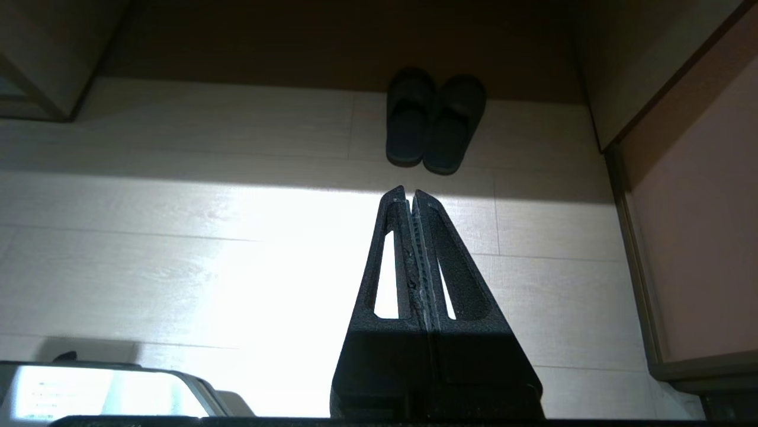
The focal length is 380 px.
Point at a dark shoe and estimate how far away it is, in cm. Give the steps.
Location: (462, 95)
Opposite edges: (432, 119), (476, 129)
Apparent size = √((476 - 432)² + (129 - 119)²) = 45 px
Real size ≈ 9.6 cm
Depth = focal length · real size / apparent size = 380 · 9.6 / 45 = 81.1 cm
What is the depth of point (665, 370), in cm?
61.4
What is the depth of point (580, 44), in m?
0.93
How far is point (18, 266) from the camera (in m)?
0.69
